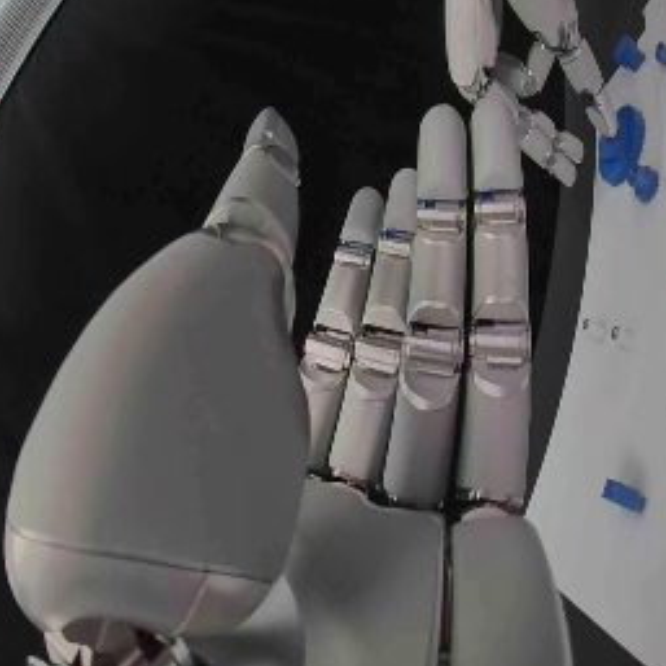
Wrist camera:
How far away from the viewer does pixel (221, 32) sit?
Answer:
70.3 cm.
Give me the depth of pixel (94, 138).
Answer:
67.0 cm.
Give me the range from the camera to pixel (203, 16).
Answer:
71.2 cm.
